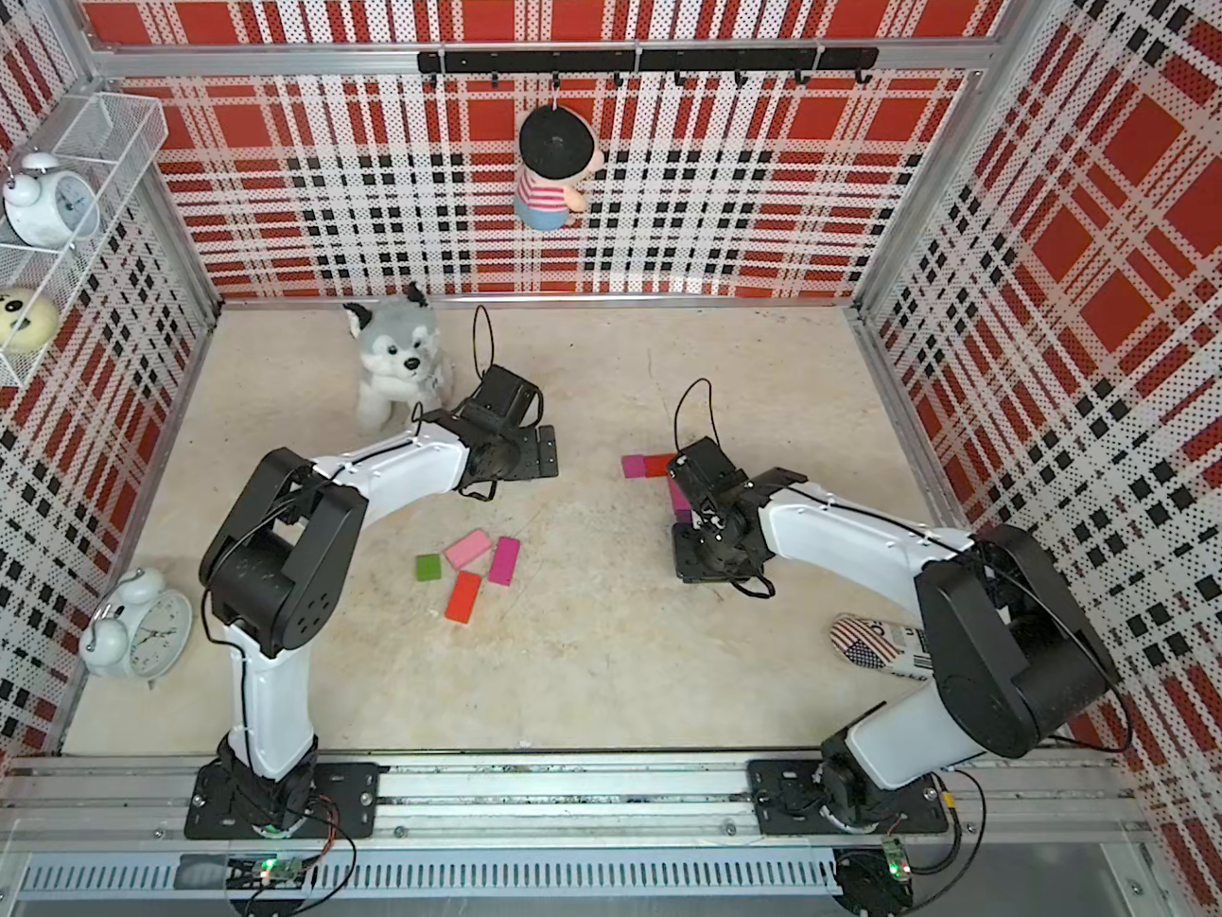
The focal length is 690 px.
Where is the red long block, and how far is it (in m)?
(466, 588), 0.901 m
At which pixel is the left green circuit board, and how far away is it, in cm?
(276, 870), 70.7 cm
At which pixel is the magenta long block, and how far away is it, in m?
(505, 558), 0.934 m
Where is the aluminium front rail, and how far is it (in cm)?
(686, 837), 73.3 cm
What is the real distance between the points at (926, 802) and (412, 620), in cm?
60.6
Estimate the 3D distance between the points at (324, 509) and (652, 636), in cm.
52.6
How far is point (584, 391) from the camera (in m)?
1.117
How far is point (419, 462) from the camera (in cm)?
63.0
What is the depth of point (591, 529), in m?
0.964
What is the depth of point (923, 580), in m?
0.472
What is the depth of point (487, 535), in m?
0.948
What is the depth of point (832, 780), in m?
0.667
